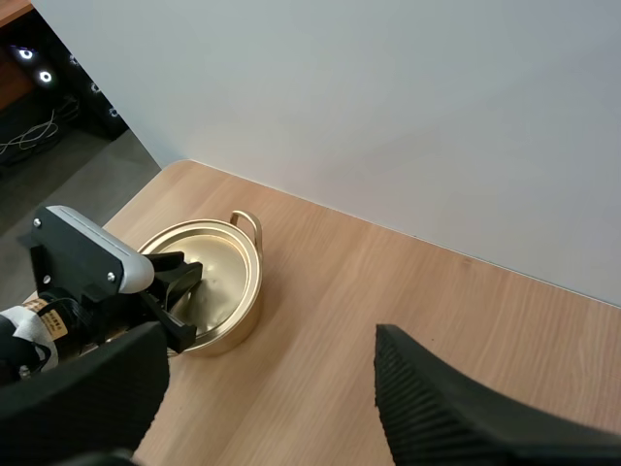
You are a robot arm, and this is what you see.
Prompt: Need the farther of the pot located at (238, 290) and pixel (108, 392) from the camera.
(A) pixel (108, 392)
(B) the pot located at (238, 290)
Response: B

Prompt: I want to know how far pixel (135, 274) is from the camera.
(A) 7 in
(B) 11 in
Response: B

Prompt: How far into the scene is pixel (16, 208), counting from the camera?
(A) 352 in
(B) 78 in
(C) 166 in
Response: B

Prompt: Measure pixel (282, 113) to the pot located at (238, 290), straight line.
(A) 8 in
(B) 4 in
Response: A

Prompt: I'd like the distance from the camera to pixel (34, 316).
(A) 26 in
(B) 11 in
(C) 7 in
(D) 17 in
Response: B

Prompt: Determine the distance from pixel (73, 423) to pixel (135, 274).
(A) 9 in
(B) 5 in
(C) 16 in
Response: A

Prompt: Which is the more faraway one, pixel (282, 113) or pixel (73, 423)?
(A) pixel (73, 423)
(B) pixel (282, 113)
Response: B

